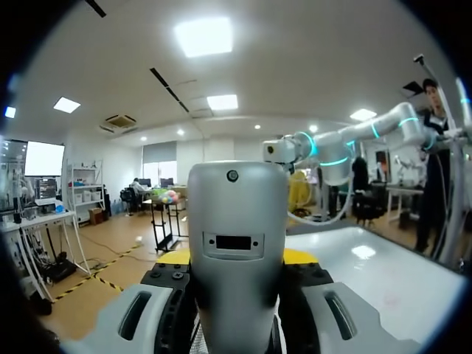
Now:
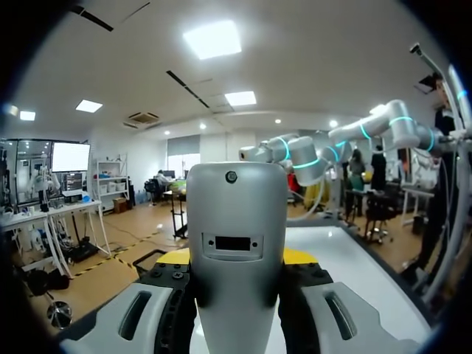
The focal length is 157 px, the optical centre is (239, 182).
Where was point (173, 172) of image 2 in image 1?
[149, 180]
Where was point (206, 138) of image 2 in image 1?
[183, 144]
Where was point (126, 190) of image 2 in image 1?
[102, 200]
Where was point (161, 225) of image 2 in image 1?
[140, 237]
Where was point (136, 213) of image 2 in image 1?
[112, 225]
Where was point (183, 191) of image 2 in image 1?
[164, 199]
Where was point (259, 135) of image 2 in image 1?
[238, 141]
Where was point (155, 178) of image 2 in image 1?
[131, 187]
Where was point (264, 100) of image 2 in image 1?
[246, 105]
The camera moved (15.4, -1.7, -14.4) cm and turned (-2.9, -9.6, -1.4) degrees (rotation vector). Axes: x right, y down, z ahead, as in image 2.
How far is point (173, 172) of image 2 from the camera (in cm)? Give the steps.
In image 1: (149, 180)
Lens distortion: too large to triangulate
Depth ~ 532.1 cm
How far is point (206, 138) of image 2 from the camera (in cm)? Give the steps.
In image 1: (183, 144)
Lens distortion: small
Corrected for the turn = (183, 144) rotated by (2.9, 9.6, 1.4) degrees = (212, 136)
Shift in x = 212 - 206 = 6 px, too small to triangulate
Depth ~ 515.9 cm
